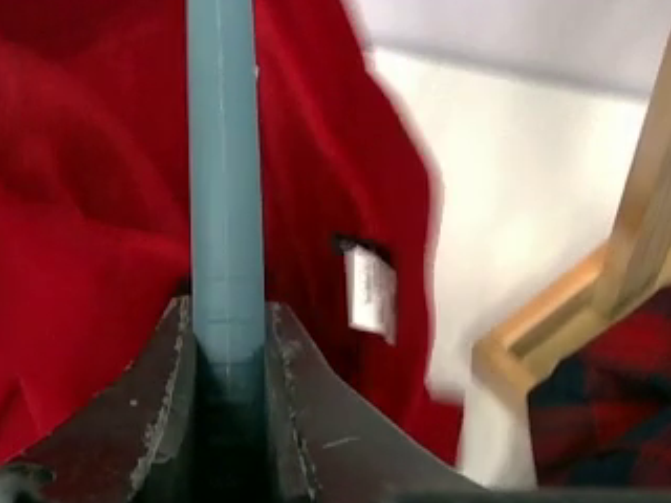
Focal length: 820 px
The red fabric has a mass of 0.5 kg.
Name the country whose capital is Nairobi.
Nairobi is the capital of Kenya.
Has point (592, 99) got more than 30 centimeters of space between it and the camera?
yep
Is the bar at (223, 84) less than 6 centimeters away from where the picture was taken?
nope
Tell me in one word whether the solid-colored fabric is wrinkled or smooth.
Wrinkled
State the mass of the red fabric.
0.5 kg
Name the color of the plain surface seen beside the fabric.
White
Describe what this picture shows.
A blue-gray rod sits between dark gripper fingers in front of red fabric with a small white tag, with a wooden frame-like object and some plaid fabric to the right.
